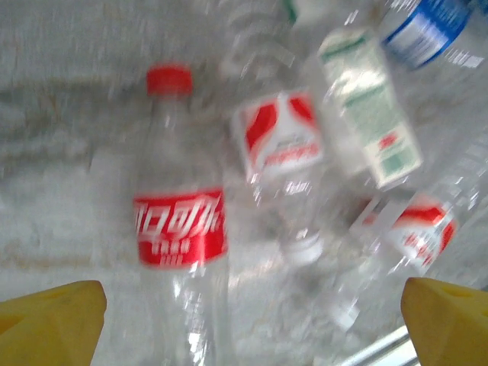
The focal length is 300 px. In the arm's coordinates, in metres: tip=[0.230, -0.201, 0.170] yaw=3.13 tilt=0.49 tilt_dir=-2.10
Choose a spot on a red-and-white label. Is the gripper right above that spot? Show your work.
Red-and-white label: pixel (180, 229)
Going straight down, the gripper lands at: (212, 235)
Error right in the image ~ -0.020 m
Error up in the image ~ 0.006 m
Image right, in the arm's axes = (cos(yaw), sin(yaw)) = (cos(3.13), sin(3.13)) = (-1.000, 0.012)
Image up, in the arm's axes = (-sin(yaw), cos(yaw)) = (-0.012, -1.000)
Move = error right * image right + error up * image up = -0.020 * (-1.000, 0.012) + 0.006 * (-0.012, -1.000) = (0.020, -0.006) m
Target = tip + move = (0.230, -0.201) + (0.020, -0.006) = (0.250, -0.207) m
Distance to move = sqrt(0.020**2 + (-0.006)**2) = 0.021 m
Lined up (within 0.02 m)? 0.021 >= 0.02, so no
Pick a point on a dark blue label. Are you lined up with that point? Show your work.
Dark blue label: pixel (436, 22)
Going straight down, the gripper lands at: (212, 235)
Error right in the image ~ 0.171 m
Error up in the image ~ 0.153 m
Image right, in the arm's axes = (cos(yaw), sin(yaw)) = (cos(3.13), sin(3.13)) = (-1.000, 0.012)
Image up, in the arm's axes = (-sin(yaw), cos(yaw)) = (-0.012, -1.000)
Move = error right * image right + error up * image up = 0.171 * (-1.000, 0.012) + 0.153 * (-0.012, -1.000) = (-0.173, -0.151) m
Target = tip + move = (0.230, -0.201) + (-0.173, -0.151) = (0.057, -0.352) m
Distance to move = sqrt((-0.173)**2 + (-0.151)**2) = 0.230 m
Lined up (within 0.02 m)? 0.230 >= 0.02, so no
